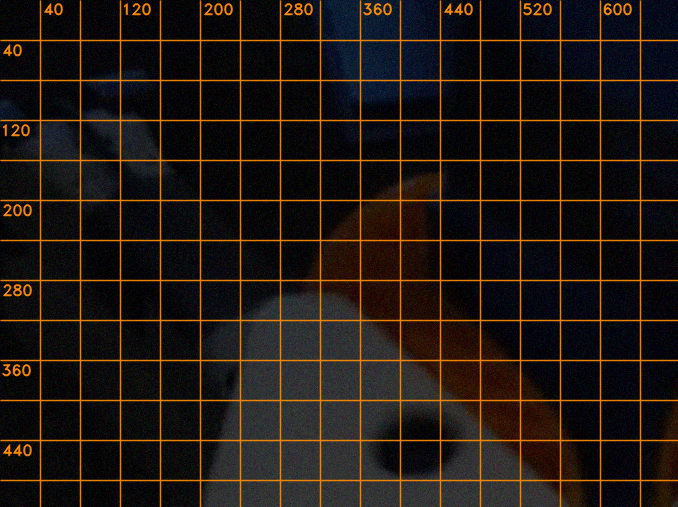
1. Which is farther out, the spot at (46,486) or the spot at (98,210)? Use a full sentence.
Comparing how far the spot at (46,486) and the spot at (98,210) are from the camera, the farther is the spot at (46,486).
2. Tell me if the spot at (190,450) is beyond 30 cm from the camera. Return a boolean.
True
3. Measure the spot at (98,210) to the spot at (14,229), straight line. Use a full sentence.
Taking depth into account, the spot at (98,210) and the spot at (14,229) are 6.8 cm apart.
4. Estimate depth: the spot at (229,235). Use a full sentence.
From where the picture was taken, the spot at (229,235) is about 53.7 cm away.
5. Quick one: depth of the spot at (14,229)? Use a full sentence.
The estimated depth of the spot at (14,229) from the camera is 59.2 cm.
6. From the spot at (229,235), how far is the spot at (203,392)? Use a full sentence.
In the real scene, the spot at (229,235) and the spot at (203,392) are separated by 7.3 cm, point to point.
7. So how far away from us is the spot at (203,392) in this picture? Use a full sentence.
In camera coordinates, the spot at (203,392) has a depth of 50.0 cm.
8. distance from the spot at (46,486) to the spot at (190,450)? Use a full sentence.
The distance of the spot at (46,486) from the spot at (190,450) is about 139.7 cm.
